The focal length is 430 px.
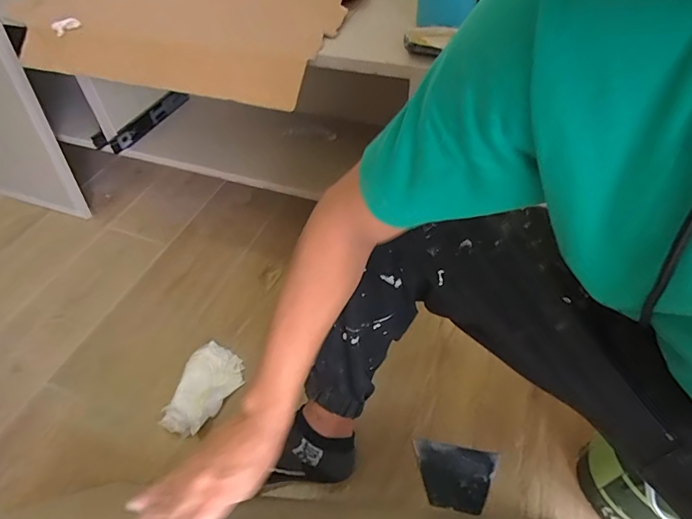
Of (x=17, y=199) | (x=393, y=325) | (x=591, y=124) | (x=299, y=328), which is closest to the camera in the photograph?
(x=591, y=124)

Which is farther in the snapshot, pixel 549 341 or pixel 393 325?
pixel 393 325

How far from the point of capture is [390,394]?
0.803m

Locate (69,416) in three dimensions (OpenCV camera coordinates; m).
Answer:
(-0.509, 0.288, 0.768)

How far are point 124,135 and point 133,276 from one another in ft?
1.074

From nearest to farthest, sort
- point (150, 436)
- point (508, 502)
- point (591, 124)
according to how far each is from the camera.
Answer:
point (591, 124) → point (508, 502) → point (150, 436)

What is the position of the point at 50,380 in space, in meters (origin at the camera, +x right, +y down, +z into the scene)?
(-0.592, 0.243, 0.834)

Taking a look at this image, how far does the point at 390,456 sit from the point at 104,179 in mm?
1071

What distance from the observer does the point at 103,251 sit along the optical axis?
1.062 metres

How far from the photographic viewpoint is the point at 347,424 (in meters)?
0.665

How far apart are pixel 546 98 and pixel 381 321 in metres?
0.396

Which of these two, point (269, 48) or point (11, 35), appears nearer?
point (269, 48)

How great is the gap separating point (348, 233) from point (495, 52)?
0.221 meters

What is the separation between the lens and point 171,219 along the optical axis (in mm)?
1136

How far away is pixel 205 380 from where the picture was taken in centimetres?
80.1

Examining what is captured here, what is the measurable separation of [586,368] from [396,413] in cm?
42.0

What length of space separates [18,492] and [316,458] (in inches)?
20.01

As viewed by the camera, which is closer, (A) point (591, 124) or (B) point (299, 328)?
(A) point (591, 124)

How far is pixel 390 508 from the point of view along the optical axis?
26.20 inches

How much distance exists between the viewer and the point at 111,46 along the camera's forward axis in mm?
707

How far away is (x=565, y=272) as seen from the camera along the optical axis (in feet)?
1.506

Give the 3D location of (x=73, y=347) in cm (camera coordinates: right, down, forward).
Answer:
(-58.0, 18.8, 88.9)

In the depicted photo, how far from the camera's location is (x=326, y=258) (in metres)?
0.420
